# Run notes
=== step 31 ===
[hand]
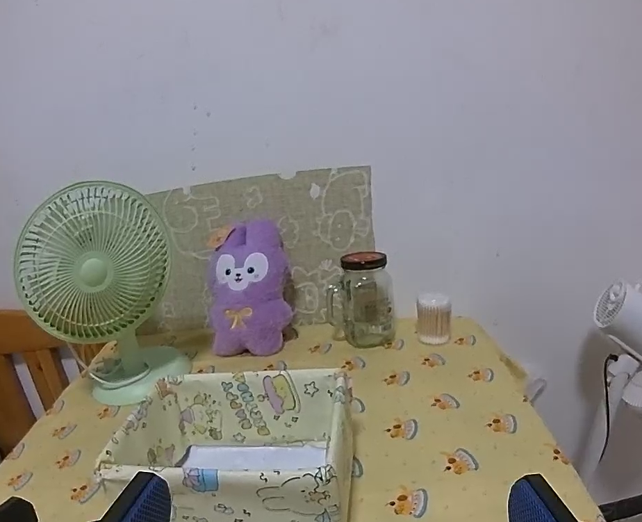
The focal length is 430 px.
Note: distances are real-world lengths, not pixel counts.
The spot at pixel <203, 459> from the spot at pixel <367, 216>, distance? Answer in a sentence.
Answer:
The spot at pixel <367, 216> lies at a distance from the spot at pixel <203, 459> of about 48.4 cm.
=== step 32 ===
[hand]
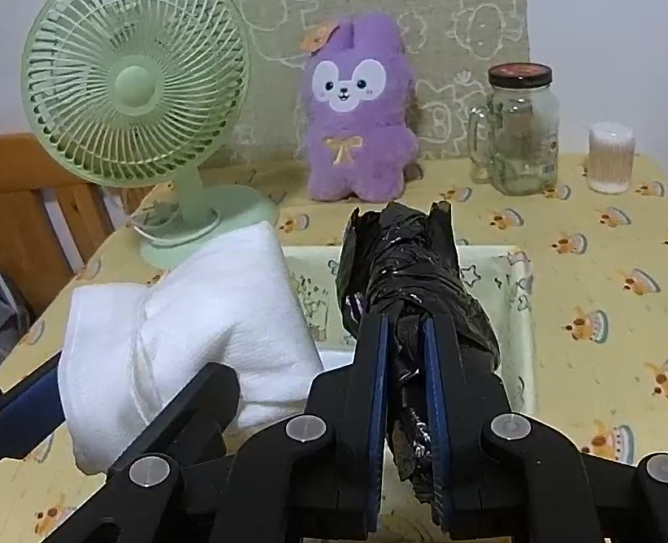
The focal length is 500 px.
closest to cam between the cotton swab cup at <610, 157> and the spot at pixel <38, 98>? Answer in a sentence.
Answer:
Of the cotton swab cup at <610, 157> and the spot at pixel <38, 98>, the one in front from the camera's view is the spot at pixel <38, 98>.
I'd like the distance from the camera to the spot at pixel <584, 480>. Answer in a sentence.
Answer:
Looking through the camera, the spot at pixel <584, 480> is about 6.3 cm away.
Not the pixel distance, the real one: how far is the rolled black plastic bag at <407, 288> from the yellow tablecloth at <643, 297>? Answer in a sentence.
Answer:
From the rolled black plastic bag at <407, 288> to the yellow tablecloth at <643, 297> it is 33.0 cm.
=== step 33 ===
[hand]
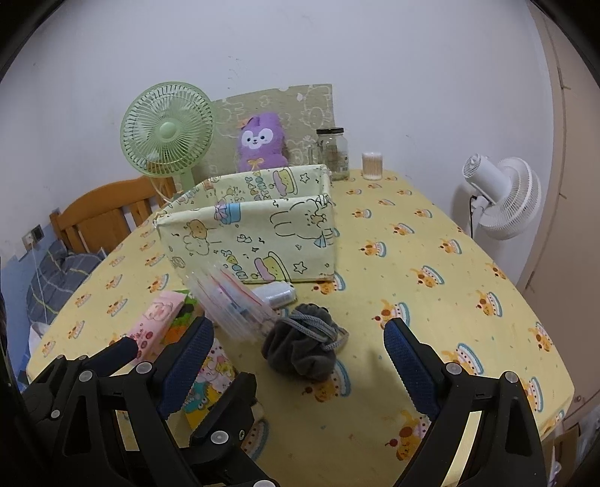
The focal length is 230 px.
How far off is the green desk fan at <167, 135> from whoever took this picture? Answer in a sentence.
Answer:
Along the camera's viewing axis, the green desk fan at <167, 135> is 36.8 cm out.
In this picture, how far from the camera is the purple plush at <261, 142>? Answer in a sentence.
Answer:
The purple plush at <261, 142> has a depth from the camera of 55.3 cm.
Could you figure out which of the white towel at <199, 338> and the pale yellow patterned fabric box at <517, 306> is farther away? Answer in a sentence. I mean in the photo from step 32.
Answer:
Depth comparison of the white towel at <199, 338> and the pale yellow patterned fabric box at <517, 306>: the farther is the pale yellow patterned fabric box.
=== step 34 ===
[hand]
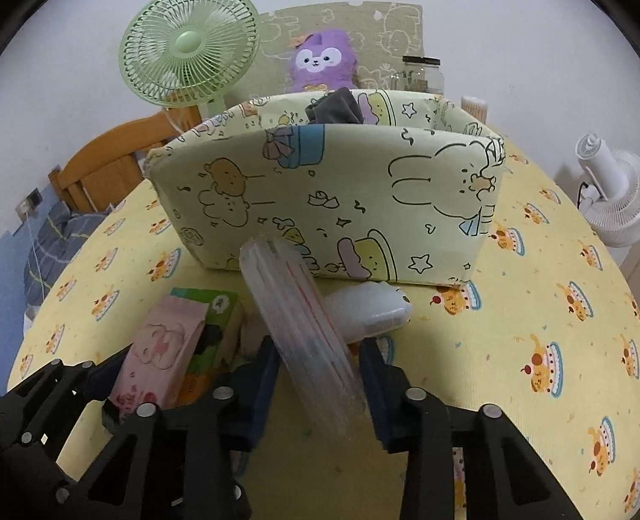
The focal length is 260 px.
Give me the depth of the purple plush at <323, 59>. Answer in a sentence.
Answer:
Relative to the camera, the purple plush at <323, 59> sits at a depth of 38.9 cm.
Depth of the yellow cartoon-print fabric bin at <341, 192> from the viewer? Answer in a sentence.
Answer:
The depth of the yellow cartoon-print fabric bin at <341, 192> is 11.9 cm.
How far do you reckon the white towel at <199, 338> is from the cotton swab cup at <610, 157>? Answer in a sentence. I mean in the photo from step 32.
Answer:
From the white towel at <199, 338> to the cotton swab cup at <610, 157> it is 50.9 cm.
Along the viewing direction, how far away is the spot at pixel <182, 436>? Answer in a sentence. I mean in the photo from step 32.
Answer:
Seen from the camera, the spot at pixel <182, 436> lies at a depth of 11.2 cm.
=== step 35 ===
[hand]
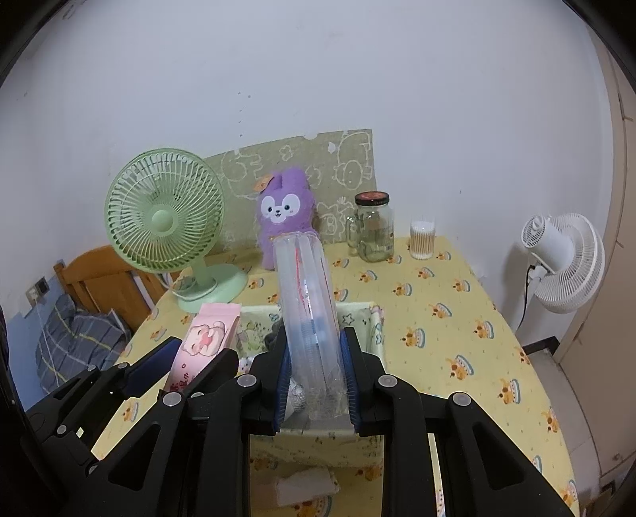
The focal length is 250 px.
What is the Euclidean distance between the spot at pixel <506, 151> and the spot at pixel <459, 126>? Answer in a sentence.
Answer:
The vector from the spot at pixel <506, 151> to the spot at pixel <459, 126> has a length of 16.9 cm.
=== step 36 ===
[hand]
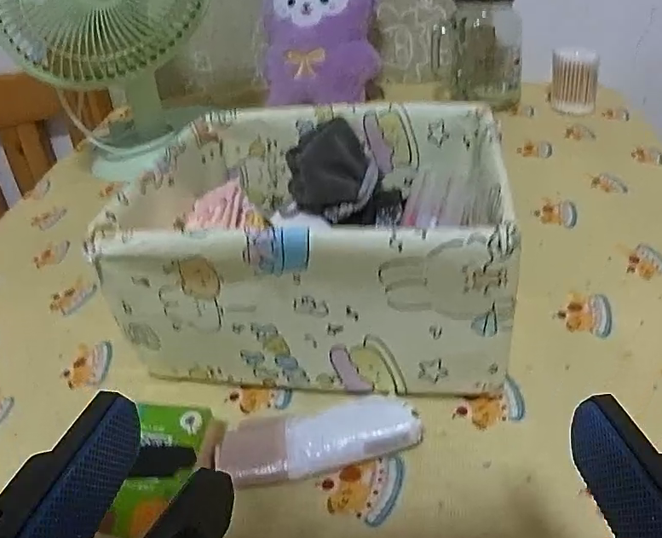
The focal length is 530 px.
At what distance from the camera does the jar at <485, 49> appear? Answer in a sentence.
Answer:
In camera coordinates, the jar at <485, 49> has a depth of 51.8 cm.
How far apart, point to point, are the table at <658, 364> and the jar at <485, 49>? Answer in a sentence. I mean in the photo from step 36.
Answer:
Going straight from the table at <658, 364> to the jar at <485, 49> covers 40.1 cm.
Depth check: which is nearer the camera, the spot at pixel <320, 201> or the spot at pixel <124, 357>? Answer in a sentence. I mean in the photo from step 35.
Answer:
Out of the spot at pixel <320, 201> and the spot at pixel <124, 357>, closest to the camera is the spot at pixel <124, 357>.
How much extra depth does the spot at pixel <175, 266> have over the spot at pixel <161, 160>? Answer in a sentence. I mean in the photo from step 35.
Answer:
The spot at pixel <175, 266> is farther from the camera than the spot at pixel <161, 160> by 9.4 cm.
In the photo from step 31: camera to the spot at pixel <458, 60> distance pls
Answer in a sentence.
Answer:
The spot at pixel <458, 60> is at a depth of 67.3 cm.
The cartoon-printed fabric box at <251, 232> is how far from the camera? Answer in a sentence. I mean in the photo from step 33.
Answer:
The camera is separated from the cartoon-printed fabric box at <251, 232> by 22.2 cm.
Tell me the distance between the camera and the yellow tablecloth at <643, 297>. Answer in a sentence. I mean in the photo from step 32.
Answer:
The camera sees the yellow tablecloth at <643, 297> at a depth of 36.1 cm.
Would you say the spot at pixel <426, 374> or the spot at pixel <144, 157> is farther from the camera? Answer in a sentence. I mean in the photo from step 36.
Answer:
Comparing how far the spot at pixel <426, 374> and the spot at pixel <144, 157> are from the camera, the farther is the spot at pixel <144, 157>.
